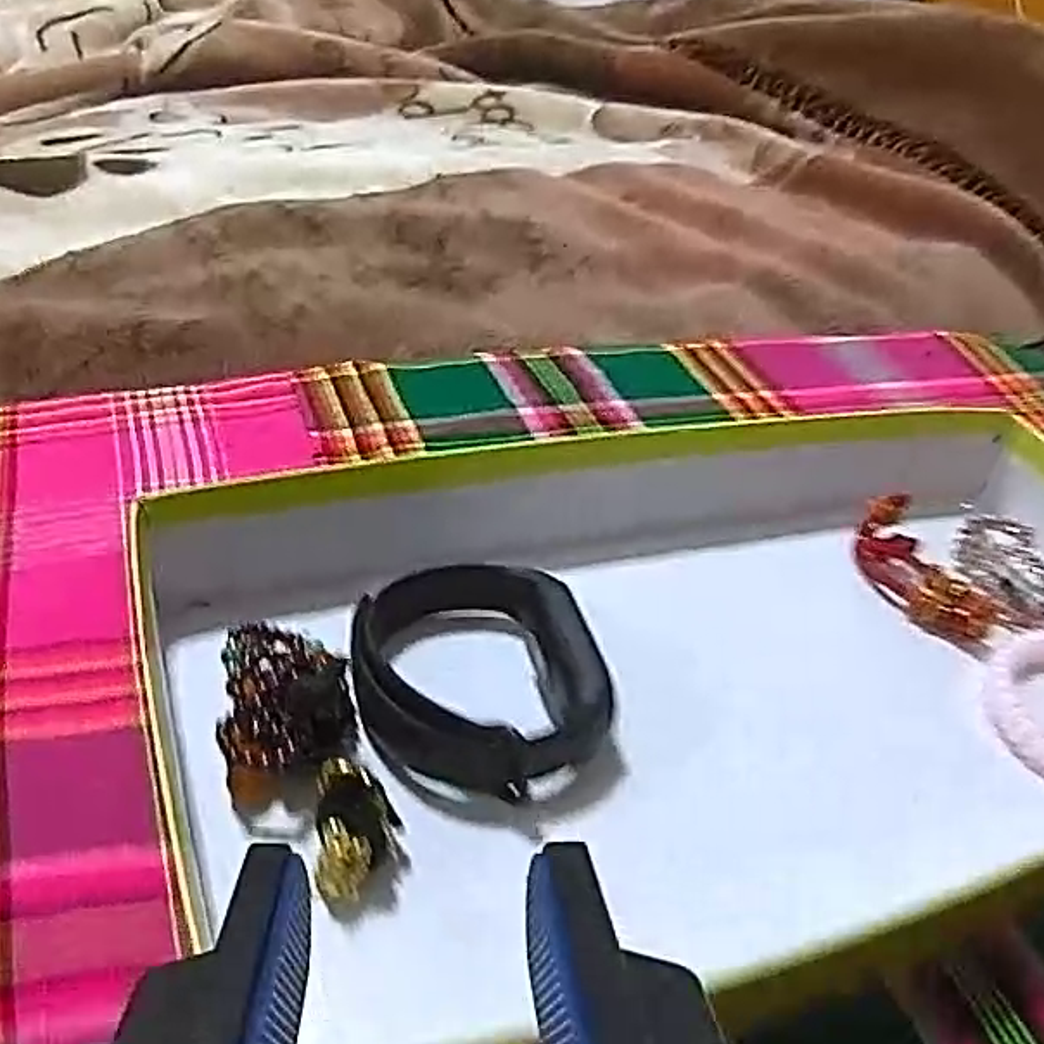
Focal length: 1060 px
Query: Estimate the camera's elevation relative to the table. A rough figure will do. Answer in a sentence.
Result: The camera is at 18 cm.
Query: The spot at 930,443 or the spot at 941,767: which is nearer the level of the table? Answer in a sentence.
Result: It's the spot at 941,767.
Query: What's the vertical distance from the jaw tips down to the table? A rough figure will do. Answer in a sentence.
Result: I'd estimate 7 cm.
